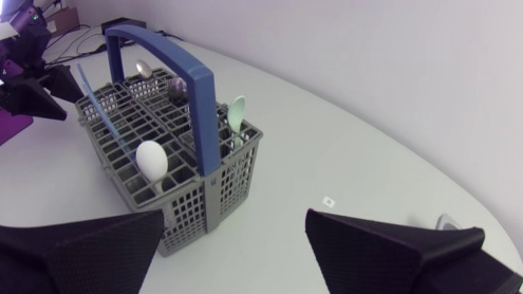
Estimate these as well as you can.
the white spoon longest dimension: 0.037 m
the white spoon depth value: 0.183 m
